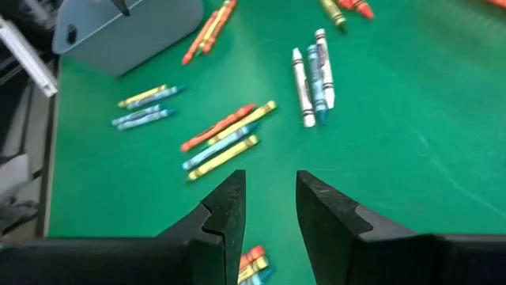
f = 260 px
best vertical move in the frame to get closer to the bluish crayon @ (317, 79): up
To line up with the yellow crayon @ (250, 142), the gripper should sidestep left.
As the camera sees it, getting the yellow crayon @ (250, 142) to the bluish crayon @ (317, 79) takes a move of 6.4 cm to the right, 6.0 cm up and 0.5 cm back.
